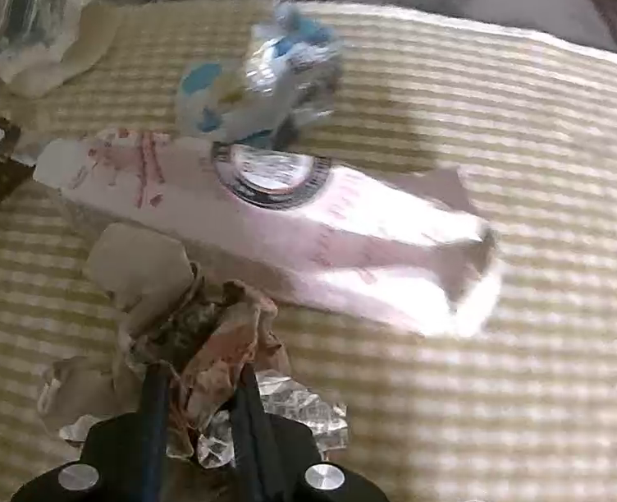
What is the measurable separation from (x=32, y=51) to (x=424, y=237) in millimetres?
239

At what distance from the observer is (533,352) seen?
0.626 feet

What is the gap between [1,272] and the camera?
20.3cm

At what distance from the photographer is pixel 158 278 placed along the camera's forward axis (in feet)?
0.481

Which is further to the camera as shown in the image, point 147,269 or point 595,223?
point 595,223

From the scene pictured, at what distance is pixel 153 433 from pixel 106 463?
1.2 cm

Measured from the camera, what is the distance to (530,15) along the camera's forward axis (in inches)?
11.62

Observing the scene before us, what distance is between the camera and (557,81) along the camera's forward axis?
0.860 ft

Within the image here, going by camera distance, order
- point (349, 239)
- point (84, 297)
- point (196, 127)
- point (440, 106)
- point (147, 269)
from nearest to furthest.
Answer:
point (147, 269)
point (349, 239)
point (84, 297)
point (196, 127)
point (440, 106)

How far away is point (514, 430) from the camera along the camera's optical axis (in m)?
0.177

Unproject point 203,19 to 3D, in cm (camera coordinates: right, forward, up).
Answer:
(-5.9, 28.2, 14.3)

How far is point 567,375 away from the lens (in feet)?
0.612

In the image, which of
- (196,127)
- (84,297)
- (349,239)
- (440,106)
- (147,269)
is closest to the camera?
(147,269)

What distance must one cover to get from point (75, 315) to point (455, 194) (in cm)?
16.2

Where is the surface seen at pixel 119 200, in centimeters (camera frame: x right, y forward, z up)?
(-6.8, 17.4, 1.9)

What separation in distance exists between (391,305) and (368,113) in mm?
110

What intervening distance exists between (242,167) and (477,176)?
11.9 centimetres

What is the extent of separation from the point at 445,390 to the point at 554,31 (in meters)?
0.250

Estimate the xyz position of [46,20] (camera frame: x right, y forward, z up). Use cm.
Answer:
(-14.6, 24.3, 13.7)

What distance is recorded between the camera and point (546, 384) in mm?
185

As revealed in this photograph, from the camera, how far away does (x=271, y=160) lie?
171mm

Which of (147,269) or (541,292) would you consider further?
(541,292)

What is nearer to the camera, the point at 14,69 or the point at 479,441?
the point at 479,441
